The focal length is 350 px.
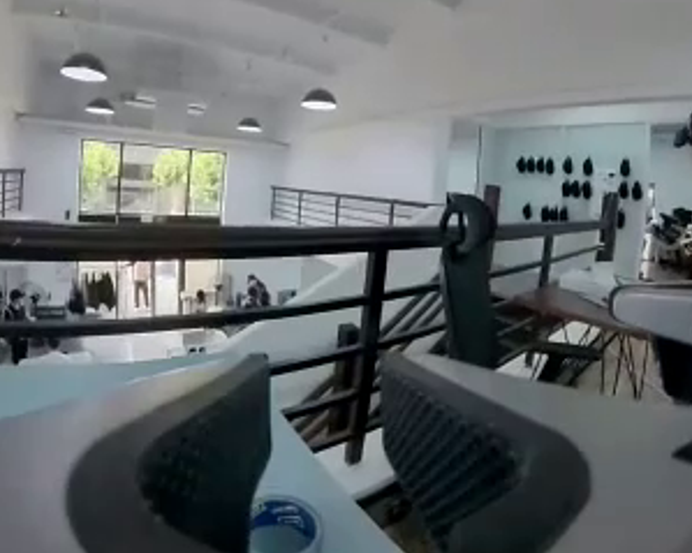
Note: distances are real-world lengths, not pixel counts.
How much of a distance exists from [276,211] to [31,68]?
5.230 m

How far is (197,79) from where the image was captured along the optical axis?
211.49 inches

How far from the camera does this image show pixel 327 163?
634.2 centimetres

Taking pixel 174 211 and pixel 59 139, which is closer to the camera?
pixel 59 139

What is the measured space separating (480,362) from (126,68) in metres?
6.711

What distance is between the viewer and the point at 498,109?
365.2 centimetres

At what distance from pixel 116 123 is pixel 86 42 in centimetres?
149.2

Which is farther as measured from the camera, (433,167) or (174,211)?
(174,211)

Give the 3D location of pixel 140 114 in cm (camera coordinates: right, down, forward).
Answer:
(-367.3, -273.6, 509.1)

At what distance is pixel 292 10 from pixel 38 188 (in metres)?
5.273

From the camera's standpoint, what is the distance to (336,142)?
20.052 ft

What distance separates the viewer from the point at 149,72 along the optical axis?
16.020ft

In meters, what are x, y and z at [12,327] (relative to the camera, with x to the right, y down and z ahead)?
(-0.713, 0.154, 0.590)

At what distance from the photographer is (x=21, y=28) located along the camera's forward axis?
3190 mm

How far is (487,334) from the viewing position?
1086mm

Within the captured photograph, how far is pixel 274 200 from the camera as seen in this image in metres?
6.702

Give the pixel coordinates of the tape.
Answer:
(281, 537)
